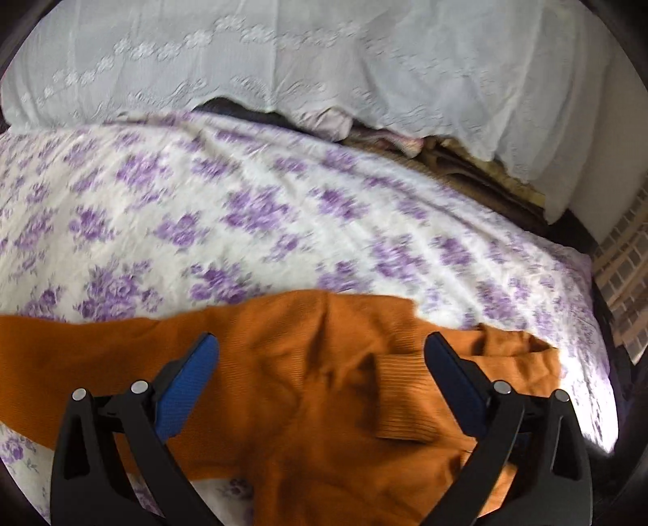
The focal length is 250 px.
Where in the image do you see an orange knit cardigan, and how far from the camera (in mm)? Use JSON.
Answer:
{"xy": [308, 389], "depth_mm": 146}

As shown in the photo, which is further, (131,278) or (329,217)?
(329,217)

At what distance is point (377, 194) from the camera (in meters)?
0.294

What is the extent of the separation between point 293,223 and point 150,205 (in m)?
0.153

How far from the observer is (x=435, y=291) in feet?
0.836

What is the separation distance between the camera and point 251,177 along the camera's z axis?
0.873 feet

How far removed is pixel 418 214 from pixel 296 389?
0.811 ft

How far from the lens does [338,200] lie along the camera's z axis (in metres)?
0.277

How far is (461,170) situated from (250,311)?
0.510m

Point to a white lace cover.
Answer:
(324,69)

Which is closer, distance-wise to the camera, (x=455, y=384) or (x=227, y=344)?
(x=455, y=384)

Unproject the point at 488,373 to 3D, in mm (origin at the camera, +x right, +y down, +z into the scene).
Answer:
(160, 103, 182)

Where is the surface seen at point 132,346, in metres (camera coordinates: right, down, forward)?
(-0.124, 0.053, 0.123)

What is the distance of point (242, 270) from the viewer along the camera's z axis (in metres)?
0.205

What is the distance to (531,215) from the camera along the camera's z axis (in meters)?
0.509

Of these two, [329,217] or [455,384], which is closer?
[455,384]

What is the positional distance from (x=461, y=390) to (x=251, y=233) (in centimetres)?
21.4

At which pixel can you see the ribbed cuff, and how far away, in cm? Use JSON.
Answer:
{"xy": [405, 397], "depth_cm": 14.6}

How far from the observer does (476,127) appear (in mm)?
358

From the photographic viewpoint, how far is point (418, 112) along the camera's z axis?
1.210ft
